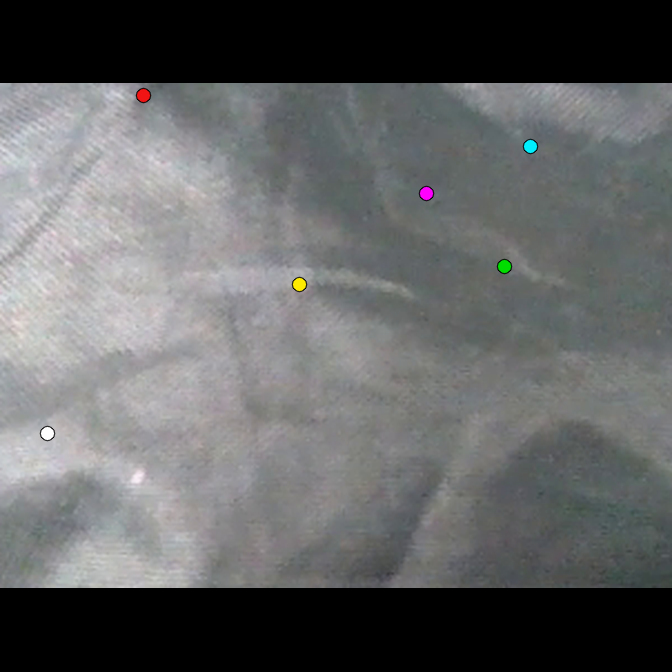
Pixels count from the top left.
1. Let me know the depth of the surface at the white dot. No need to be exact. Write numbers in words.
Seven centimetres
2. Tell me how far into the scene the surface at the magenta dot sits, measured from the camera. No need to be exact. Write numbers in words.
Eight centimetres
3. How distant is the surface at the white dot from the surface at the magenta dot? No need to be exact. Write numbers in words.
Four centimetres
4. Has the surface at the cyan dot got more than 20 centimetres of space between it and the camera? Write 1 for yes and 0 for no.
0
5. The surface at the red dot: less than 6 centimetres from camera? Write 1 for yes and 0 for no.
0
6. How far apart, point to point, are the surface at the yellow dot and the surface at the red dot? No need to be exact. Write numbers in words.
Two centimetres
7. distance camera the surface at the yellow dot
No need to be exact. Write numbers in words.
Seven centimetres
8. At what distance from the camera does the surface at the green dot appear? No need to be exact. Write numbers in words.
Eight centimetres
